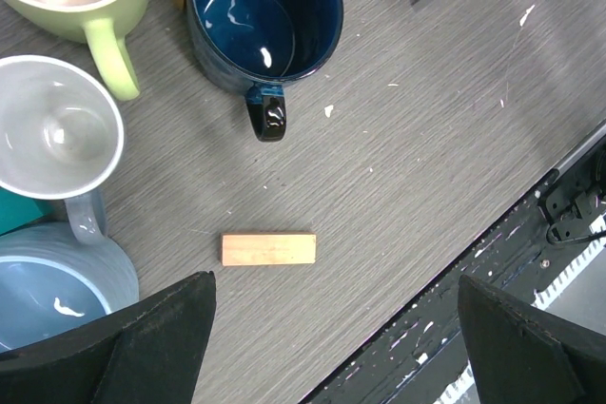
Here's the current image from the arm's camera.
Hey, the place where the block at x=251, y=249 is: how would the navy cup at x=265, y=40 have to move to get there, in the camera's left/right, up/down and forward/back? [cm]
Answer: Left 1.3 centimeters; down 15.9 centimeters; forward 1.0 centimeters
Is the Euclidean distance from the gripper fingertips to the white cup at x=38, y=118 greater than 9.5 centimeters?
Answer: Yep
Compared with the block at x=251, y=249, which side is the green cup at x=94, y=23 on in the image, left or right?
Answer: Left
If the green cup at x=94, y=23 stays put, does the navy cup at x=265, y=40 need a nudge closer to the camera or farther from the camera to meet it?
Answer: Closer
